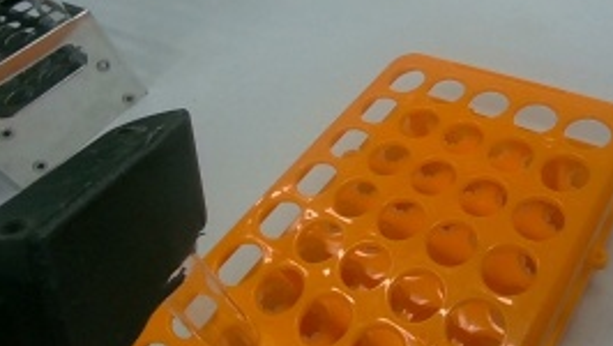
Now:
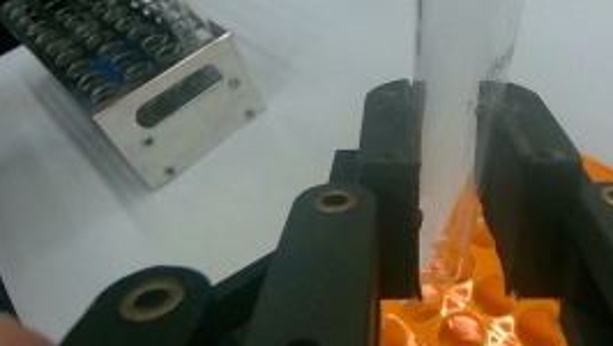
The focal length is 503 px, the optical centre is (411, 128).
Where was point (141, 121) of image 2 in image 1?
out of view
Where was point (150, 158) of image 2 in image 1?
[13, 152]
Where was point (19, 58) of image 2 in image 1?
out of view
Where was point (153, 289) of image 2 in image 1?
on the gripper
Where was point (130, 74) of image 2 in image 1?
out of view
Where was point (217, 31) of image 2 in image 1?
[74, 10]
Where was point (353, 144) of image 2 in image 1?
[236, 109]
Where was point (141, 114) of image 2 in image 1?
out of view
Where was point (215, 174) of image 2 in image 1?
hidden
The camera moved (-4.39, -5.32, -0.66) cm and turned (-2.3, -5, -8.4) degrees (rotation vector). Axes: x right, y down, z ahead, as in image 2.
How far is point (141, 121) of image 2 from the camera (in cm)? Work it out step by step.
Match in image 1: out of view, so can't triangulate
Depth by eye: about 32.7 cm
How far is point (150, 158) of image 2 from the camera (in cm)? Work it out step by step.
Match in image 1: (13, 152)
Lens distortion: small
With the camera's turn undone = (13, 152) rotated by (2.3, 5, 8.4) degrees = (82, 79)
Parallax in y = 79 - 158 = -79 px
Pixels from centre = 79 - 128 = -49 px
Depth = (focal length * move down - pixels from centre * move ahead) / parallax = (503 * (-5.32) - (-49) * (-0.66)) / (-79) = (-2675.96 - 32.34) / (-79) = -2708.3 / (-79) = 34.3 cm
